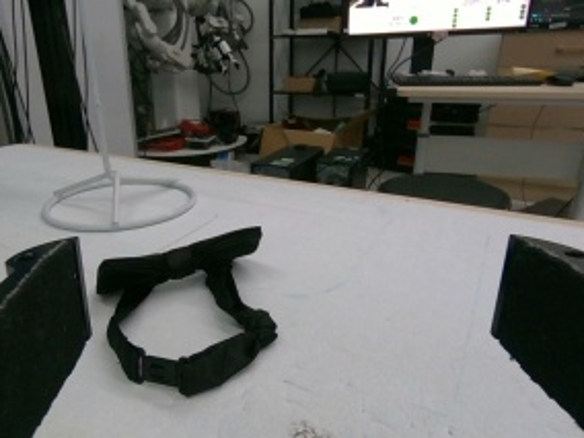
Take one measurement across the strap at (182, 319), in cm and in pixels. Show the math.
Physical span ~ 6.9 cm
Endpoints: (107, 337), (245, 306)
Span in pixels = sqrt((245 - 107)**2 + (337 - 306)**2) = 141 px
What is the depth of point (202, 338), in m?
0.22
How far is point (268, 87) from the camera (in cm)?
338.1
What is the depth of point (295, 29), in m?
3.04
